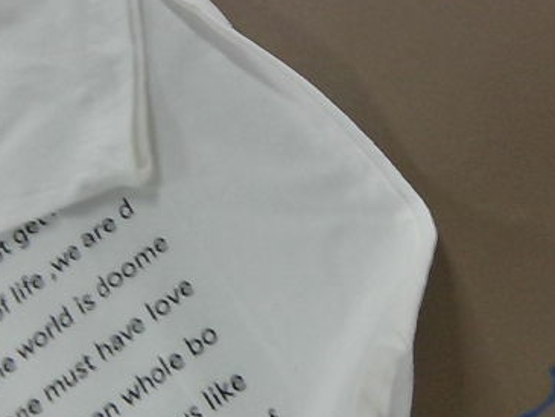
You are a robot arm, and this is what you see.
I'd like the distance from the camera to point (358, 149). 0.296 meters
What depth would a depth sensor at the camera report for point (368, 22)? 0.305 meters
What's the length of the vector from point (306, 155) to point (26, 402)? 0.166 meters
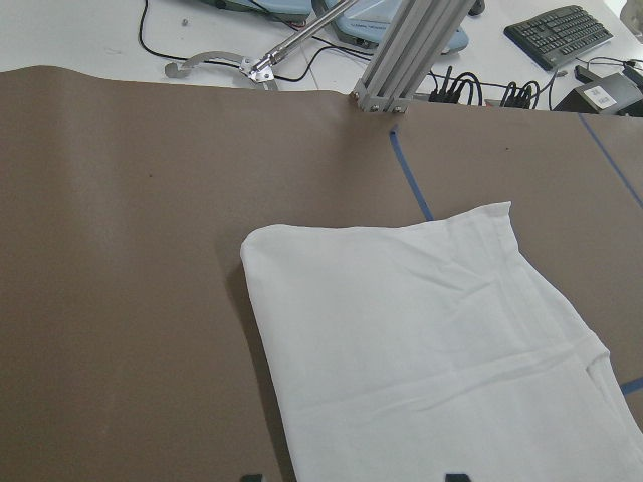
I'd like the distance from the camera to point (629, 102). 0.964 meters
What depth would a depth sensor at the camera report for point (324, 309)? 0.397 meters
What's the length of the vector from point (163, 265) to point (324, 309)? 0.135 meters
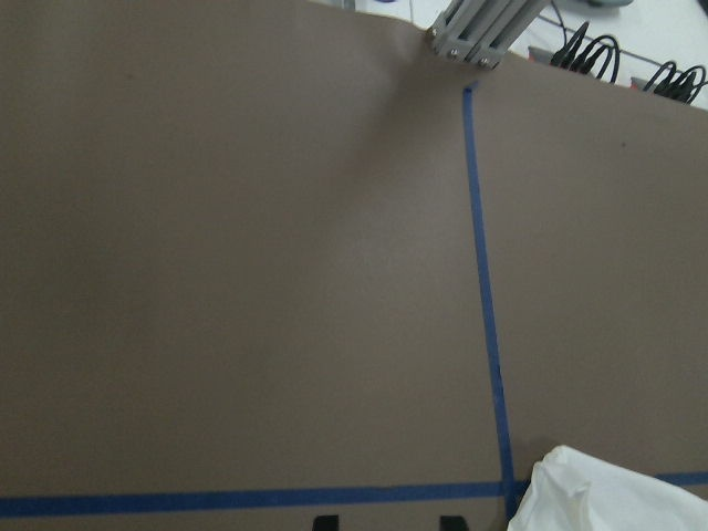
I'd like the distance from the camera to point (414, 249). 0.396 meters
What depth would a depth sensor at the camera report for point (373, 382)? 0.350 meters
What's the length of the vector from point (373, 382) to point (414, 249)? 0.108 meters
